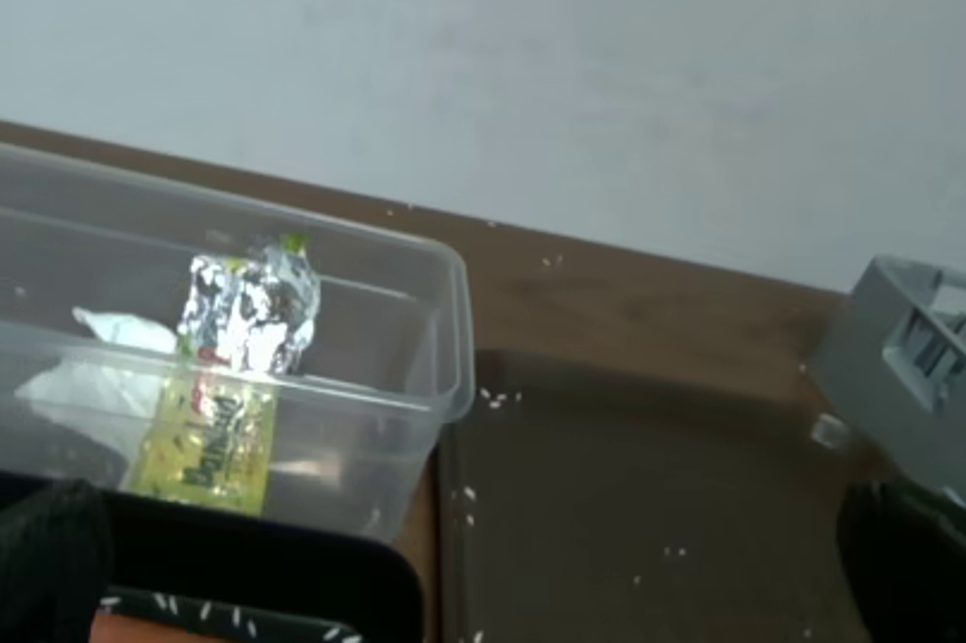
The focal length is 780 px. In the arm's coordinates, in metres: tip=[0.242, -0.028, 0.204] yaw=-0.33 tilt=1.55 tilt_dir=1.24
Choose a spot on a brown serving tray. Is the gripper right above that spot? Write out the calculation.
Brown serving tray: at (642, 555)
Spot straight below the gripper: below the image
Error right in the image: about 0.146 m
Error up in the image: about 0.199 m
Image right, in the arm's axes = (cos(yaw), sin(yaw)) = (cos(-0.33), sin(-0.33)) = (0.946, -0.324)
Image up, in the arm's axes = (-sin(yaw), cos(yaw)) = (0.324, 0.946)
Move = error right * image right + error up * image up = 0.146 * (0.946, -0.324) + 0.199 * (0.324, 0.946) = (0.203, 0.141) m
New position = tip + move = (0.242, -0.028) + (0.203, 0.141) = (0.445, 0.113) m
Length of the move = sqrt(0.203^2 + 0.141^2) = 0.247 m
Lined up (within 0.02 m)? 0.247 >= 0.02, so no
